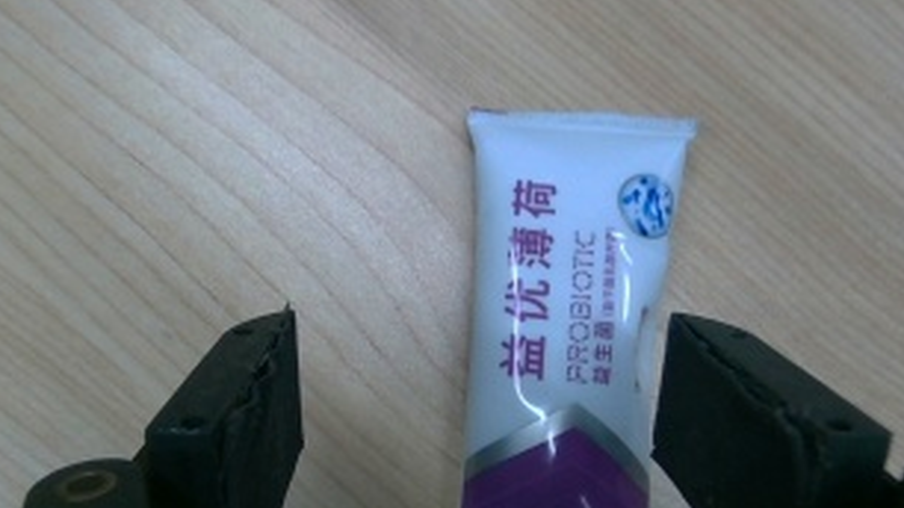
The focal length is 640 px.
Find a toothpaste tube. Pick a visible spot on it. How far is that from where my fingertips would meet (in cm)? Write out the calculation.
Where the fingertips would meet: pixel (475, 353), depth: about 11.2 cm
Toothpaste tube: pixel (580, 172), depth: about 12.4 cm
Ahead = object depth - fingertip depth = 12.4 - 11.2 = 1.2 cm
Right of the fingertips: about 2.1 cm
Down from the fingertips: about -3.4 cm
Total distance = sqrt(ahead^2 + right^2 + down^2) = sqrt(1.2^2 + 2.1^2 + (-3.4)^2) = 4.2 cm
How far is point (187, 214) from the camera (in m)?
0.139
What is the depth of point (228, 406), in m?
0.072
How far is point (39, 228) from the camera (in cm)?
13.9
